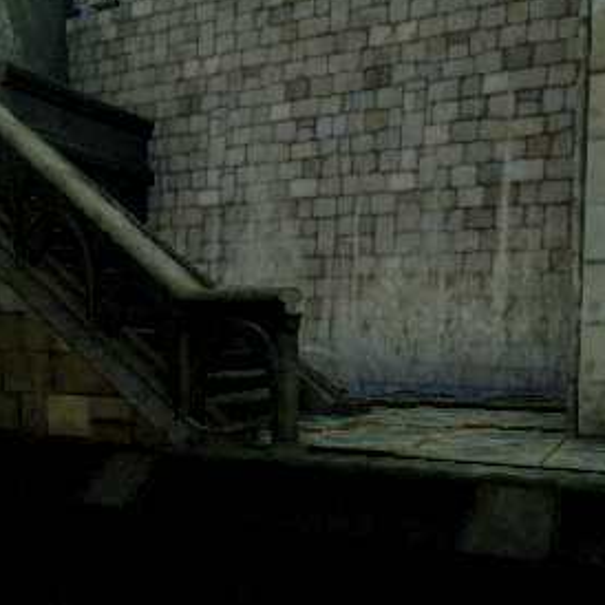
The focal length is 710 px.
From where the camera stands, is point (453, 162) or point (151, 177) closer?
point (453, 162)

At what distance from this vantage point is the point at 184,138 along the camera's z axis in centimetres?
1337

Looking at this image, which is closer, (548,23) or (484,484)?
(484,484)

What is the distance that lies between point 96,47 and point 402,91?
655 cm

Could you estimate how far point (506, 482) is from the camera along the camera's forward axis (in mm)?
4503

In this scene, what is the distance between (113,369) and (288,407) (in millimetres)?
1736

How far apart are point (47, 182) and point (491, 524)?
492 centimetres

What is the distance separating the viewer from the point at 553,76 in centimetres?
1037

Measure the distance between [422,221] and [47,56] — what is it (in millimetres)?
7516

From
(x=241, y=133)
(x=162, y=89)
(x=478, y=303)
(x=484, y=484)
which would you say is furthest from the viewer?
(x=162, y=89)

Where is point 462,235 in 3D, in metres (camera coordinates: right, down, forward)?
(2.40, -0.92, 10.61)

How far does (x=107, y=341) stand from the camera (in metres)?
6.39

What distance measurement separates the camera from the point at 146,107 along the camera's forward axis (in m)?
13.9

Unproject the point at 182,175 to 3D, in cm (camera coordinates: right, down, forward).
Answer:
(-209, -214, 1327)

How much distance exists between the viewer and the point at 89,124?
1250cm

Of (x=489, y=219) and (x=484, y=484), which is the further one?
(x=489, y=219)

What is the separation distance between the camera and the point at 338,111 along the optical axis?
11.9 m

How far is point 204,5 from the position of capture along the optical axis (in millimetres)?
13615

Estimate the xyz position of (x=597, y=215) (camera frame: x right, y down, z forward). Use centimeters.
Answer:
(254, -71, 608)

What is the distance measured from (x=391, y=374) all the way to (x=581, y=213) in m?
5.11

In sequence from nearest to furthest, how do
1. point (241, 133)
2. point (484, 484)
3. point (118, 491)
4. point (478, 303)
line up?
1. point (484, 484)
2. point (118, 491)
3. point (478, 303)
4. point (241, 133)

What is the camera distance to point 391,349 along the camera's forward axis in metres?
10.8

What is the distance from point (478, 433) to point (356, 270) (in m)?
5.19
